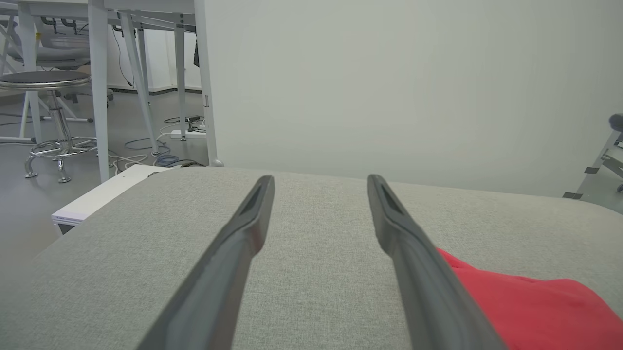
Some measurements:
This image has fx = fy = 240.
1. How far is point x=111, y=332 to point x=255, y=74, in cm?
62.9 centimeters
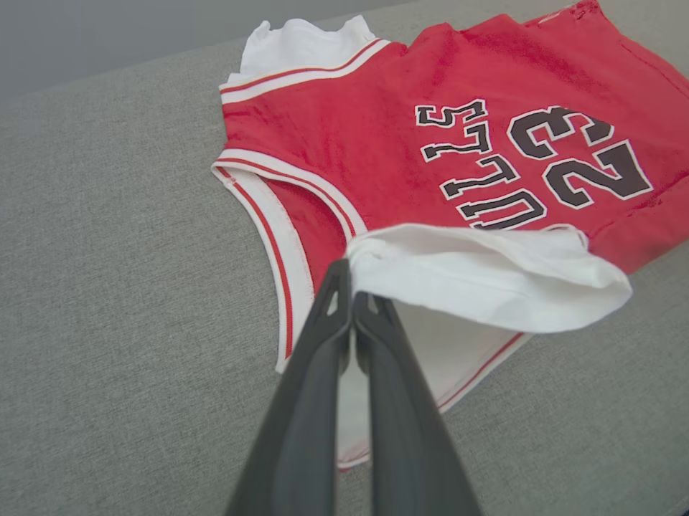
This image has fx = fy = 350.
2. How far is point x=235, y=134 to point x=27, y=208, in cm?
15.7 centimeters
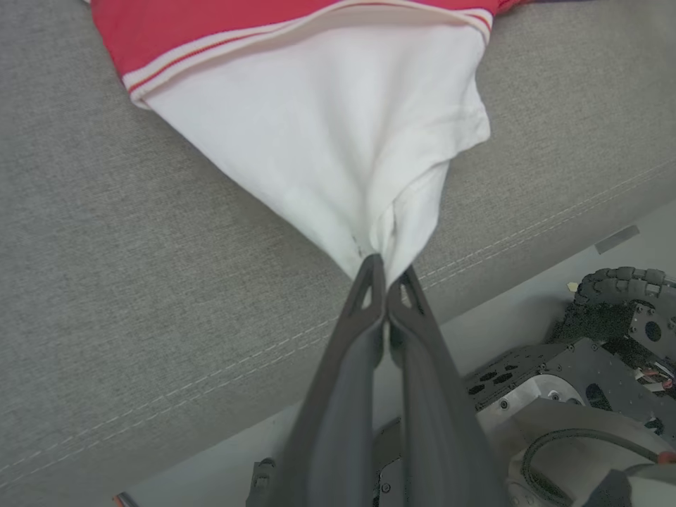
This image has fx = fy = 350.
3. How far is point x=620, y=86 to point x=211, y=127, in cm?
27.6 centimeters
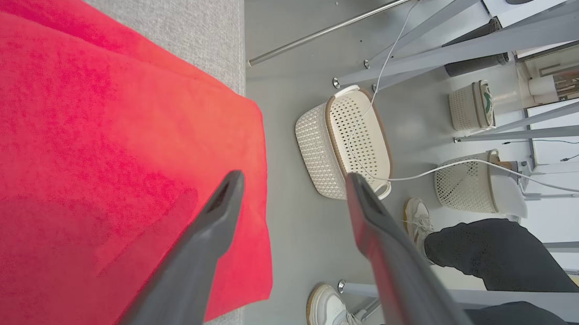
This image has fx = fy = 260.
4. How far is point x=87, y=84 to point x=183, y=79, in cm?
5.3 centimeters
